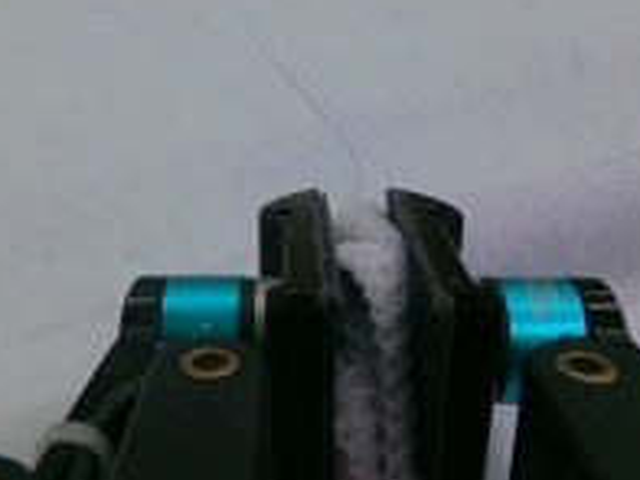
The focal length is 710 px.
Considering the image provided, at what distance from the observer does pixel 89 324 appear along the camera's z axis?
0.16 meters

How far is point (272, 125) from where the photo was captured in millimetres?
215

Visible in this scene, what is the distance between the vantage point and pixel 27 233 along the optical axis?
169 millimetres

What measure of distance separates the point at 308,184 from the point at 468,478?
0.13 metres

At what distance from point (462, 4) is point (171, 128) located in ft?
0.49

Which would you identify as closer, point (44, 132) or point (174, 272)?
point (174, 272)

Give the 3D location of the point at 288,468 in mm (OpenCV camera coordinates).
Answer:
(-4, 26, 81)

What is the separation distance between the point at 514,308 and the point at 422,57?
193 mm

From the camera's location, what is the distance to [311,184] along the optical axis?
7.95 inches

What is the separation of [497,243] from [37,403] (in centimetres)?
11.0

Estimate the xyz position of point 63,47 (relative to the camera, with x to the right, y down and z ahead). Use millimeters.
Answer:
(-81, -61, 219)

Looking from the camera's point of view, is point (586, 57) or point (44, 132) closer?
point (44, 132)

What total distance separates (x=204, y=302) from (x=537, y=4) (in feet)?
0.89

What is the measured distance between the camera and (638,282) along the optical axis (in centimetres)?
19.2

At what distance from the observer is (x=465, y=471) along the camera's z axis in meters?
0.08

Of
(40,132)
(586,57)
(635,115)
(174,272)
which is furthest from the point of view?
(586,57)

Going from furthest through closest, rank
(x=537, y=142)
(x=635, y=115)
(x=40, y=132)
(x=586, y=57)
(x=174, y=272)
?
(x=586, y=57) → (x=635, y=115) → (x=537, y=142) → (x=40, y=132) → (x=174, y=272)

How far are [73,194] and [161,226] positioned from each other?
2.5 cm

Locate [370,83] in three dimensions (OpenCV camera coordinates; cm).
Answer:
(1.7, -5.3, 24.1)

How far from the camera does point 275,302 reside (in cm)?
8.0

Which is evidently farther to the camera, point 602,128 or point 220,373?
point 602,128

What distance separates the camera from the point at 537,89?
26.2 centimetres

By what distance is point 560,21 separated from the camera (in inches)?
11.84
